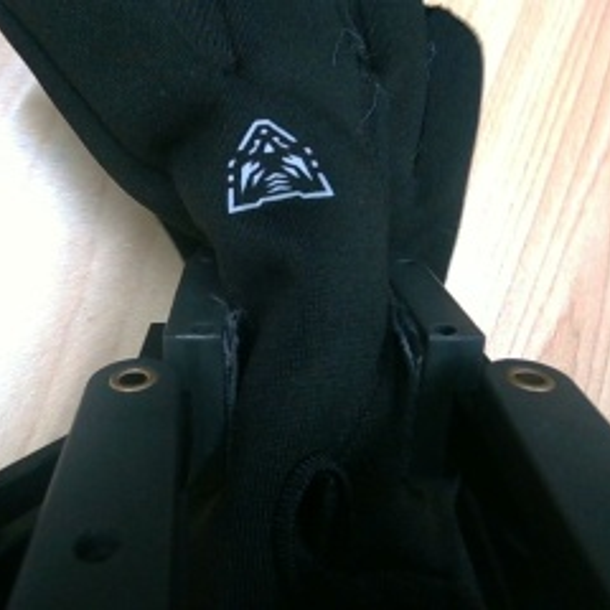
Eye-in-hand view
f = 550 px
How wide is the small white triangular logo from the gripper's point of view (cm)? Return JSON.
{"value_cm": 1.4}
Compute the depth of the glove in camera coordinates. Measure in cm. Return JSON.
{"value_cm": 9.0}
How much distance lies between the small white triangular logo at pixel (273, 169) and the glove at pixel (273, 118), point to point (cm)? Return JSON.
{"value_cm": 0.9}
